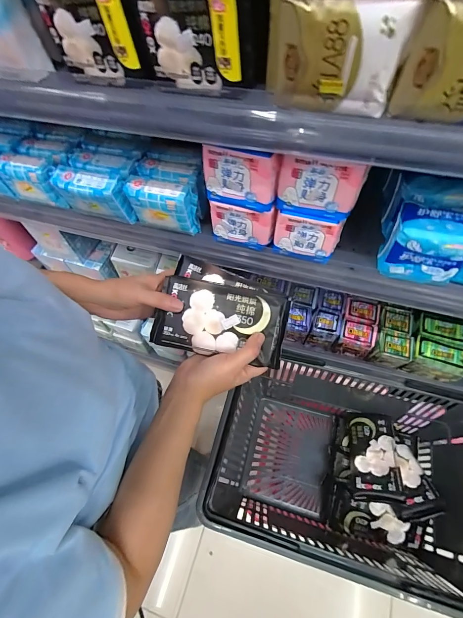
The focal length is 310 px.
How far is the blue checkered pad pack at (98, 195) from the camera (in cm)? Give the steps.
Edge pixels: (54, 171), (136, 221)
True size ≈ 18.0 cm
Size in pixels = √((136 - 54)² + (221 - 171)²) = 96 px
Depth = focal length × true size / size in pixels = 310 × 18.0 / 96 = 58.1 cm
